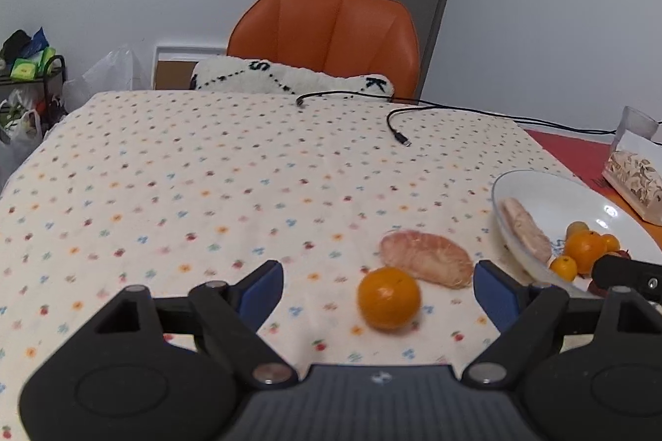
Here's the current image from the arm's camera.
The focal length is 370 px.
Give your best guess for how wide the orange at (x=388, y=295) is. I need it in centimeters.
About 3.7cm
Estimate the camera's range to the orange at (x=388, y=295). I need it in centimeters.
About 20.2cm
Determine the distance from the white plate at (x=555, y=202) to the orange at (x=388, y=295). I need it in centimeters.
About 26.1cm
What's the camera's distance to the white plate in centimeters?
About 37.5cm
